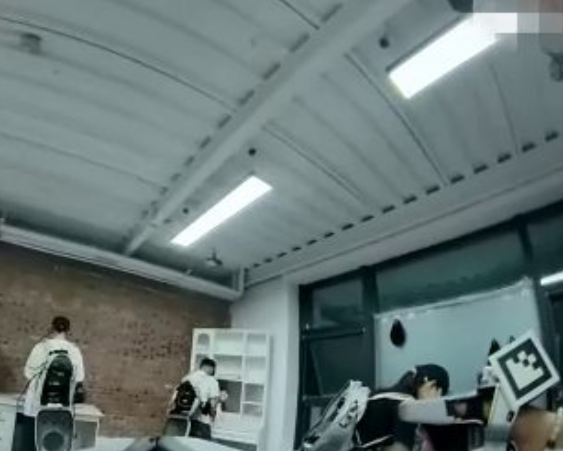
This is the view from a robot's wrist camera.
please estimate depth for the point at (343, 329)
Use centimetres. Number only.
343

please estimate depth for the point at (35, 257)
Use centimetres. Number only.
243

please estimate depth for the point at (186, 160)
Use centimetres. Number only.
233

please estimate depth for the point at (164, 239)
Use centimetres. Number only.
335

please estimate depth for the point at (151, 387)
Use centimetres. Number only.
289

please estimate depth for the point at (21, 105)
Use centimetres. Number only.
145

